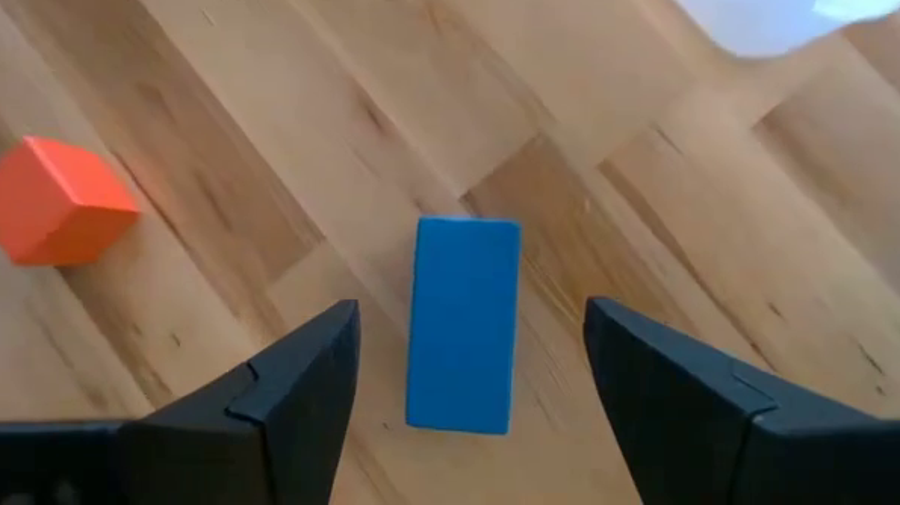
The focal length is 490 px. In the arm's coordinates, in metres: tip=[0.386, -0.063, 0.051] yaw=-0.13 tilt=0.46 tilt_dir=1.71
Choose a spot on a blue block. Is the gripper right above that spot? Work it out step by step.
Blue block: at (468, 248)
Spot straight below the gripper: (480, 308)
Gap right in the image ≈ -0.003 m
Gap up in the image ≈ 0.017 m
Image right, in the arm's axes = (cos(yaw), sin(yaw)) = (cos(-0.13), sin(-0.13)) = (0.992, -0.130)
Image up, in the arm's axes = (-sin(yaw), cos(yaw)) = (0.130, 0.992)
Move = gap right × image right + gap up × image up = -0.003 × (0.992, -0.130) + 0.017 × (0.130, 0.992) = (-0.001, 0.017) m
New position = tip + move = (0.386, -0.063) + (-0.001, 0.017) = (0.385, -0.046) m
Distance to move = √((-0.001)² + 0.017²) = 0.017 m
Lined up (within 0.02 m)? 0.017 < 0.02, so yes
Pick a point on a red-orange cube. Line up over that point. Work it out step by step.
Red-orange cube: at (53, 204)
Spot straight below the gripper: (480, 308)
Gap right in the image ≈ -0.133 m
Gap up in the image ≈ 0.031 m
Image right, in the arm's axes = (cos(yaw), sin(yaw)) = (cos(-0.13), sin(-0.13)) = (0.992, -0.130)
Image up, in the arm's axes = (-sin(yaw), cos(yaw)) = (0.130, 0.992)
Move = gap right × image right + gap up × image up = -0.133 × (0.992, -0.130) + 0.031 × (0.130, 0.992) = (-0.128, 0.048) m
New position = tip + move = (0.386, -0.063) + (-0.128, 0.048) = (0.258, -0.015) m
Distance to move = √((-0.128)² + 0.048²) = 0.137 m
Lined up before moving (within 0.02 m)? 0.137 ≥ 0.02, so no
